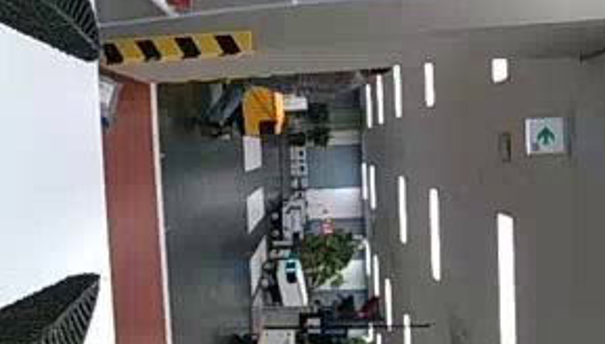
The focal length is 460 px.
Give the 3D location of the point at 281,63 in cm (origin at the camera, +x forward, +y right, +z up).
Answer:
(247.3, -11.7, 59.1)

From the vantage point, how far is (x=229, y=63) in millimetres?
2352

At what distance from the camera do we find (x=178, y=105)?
367.1cm

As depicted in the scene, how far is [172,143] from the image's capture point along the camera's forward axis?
350.8 cm

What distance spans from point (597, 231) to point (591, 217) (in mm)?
97

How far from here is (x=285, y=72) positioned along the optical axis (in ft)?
9.017

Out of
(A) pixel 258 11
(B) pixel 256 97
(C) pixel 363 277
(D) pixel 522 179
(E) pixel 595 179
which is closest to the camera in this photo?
(A) pixel 258 11

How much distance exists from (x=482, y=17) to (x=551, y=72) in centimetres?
148.1

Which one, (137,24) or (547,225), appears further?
(547,225)

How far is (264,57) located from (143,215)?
131.0 centimetres

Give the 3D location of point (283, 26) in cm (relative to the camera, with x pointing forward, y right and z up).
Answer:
(203.8, -8.7, 65.8)

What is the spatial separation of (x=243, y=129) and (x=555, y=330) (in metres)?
3.283

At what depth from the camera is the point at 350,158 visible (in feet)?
27.924

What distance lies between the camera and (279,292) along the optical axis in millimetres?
7477

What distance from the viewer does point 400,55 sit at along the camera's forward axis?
2.461 m

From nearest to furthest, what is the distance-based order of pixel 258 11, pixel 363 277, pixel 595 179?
pixel 258 11 → pixel 595 179 → pixel 363 277

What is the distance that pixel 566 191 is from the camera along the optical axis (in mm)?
3071

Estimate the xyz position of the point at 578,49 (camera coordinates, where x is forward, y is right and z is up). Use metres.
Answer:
(2.523, 1.497, 0.667)

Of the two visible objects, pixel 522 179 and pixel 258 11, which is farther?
pixel 522 179

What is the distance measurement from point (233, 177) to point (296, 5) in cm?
404.5

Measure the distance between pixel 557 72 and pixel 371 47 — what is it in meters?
1.620

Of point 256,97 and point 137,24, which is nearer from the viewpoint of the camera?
point 137,24

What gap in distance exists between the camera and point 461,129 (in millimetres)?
5143
